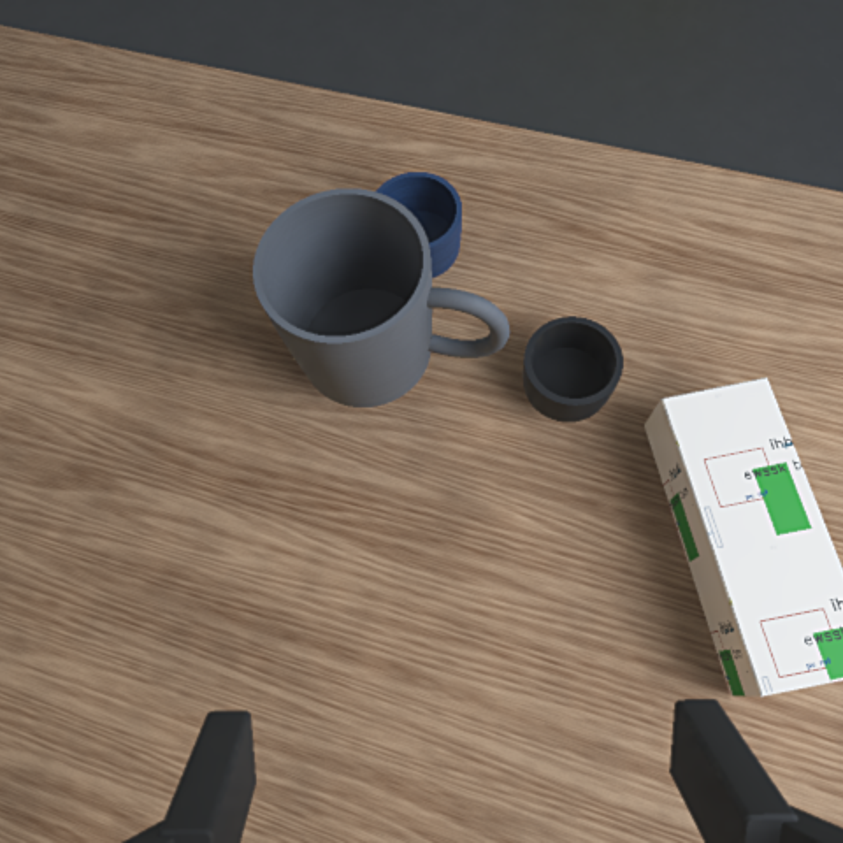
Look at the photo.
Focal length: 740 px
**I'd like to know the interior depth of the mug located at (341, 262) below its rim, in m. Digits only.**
0.084

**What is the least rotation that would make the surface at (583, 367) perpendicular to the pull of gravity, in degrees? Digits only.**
0

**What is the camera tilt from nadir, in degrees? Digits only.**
21

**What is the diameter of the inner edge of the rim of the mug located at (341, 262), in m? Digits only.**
0.078

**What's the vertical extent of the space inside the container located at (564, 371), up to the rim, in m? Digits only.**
0.028

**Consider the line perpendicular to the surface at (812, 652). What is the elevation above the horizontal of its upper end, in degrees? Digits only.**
90

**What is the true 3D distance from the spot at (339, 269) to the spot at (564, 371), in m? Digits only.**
0.139

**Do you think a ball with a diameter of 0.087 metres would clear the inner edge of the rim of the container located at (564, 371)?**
no

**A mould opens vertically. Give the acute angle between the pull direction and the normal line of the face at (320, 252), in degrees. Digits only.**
88

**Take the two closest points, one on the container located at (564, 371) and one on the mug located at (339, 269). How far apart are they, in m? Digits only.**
0.013

